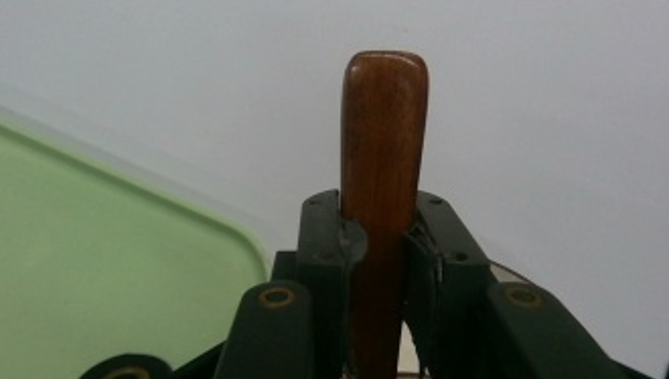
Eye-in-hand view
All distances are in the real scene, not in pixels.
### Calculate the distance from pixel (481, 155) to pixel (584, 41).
10.1 cm

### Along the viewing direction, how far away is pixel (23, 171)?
23.4 cm

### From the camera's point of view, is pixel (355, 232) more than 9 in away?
No

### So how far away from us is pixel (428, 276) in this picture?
7.9 cm

